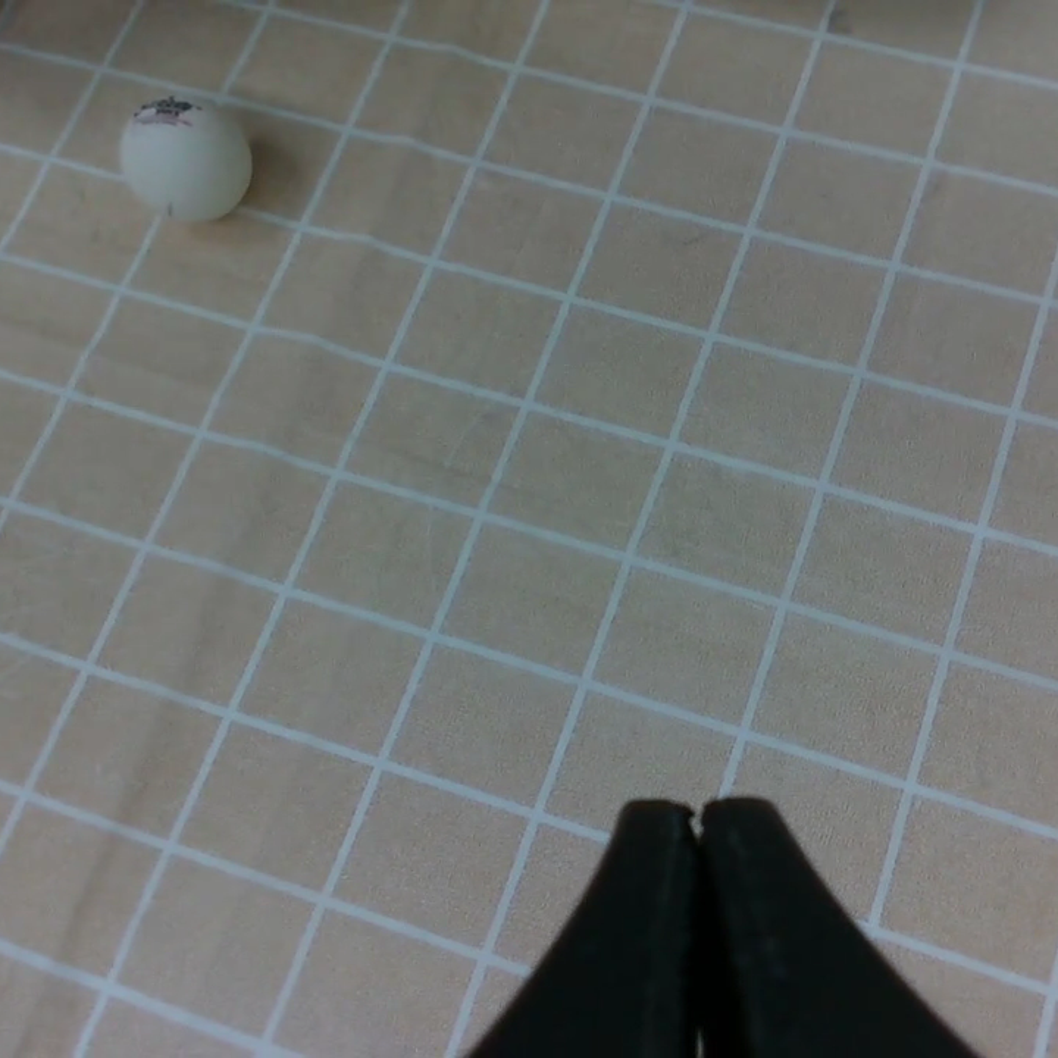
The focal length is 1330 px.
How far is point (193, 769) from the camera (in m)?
0.386
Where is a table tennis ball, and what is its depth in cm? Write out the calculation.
Pixel: (182, 141)
Endpoints: (171, 216), (199, 104)
Size in the image = sqrt((199 - 171)^2 + (216 - 104)^2) = 115 px
Actual size: about 3.6 cm
Depth = focal length * actual size / size in the image = 1330 * 3.6 / 115 = 41.6 cm
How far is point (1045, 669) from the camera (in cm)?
37.6
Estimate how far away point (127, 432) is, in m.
0.424
